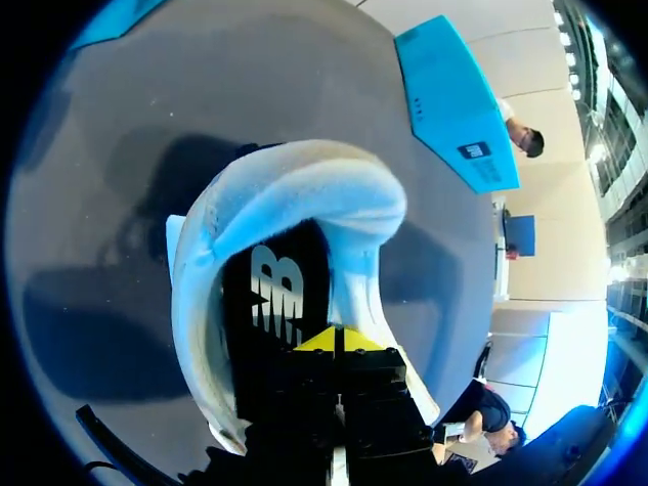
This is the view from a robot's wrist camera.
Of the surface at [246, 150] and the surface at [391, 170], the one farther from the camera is the surface at [391, 170].
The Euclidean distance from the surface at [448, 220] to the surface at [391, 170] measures 180 millimetres.
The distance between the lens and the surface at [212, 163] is 127 millimetres.
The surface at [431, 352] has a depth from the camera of 301 millimetres.
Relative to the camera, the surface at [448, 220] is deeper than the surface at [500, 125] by 145 millimetres.
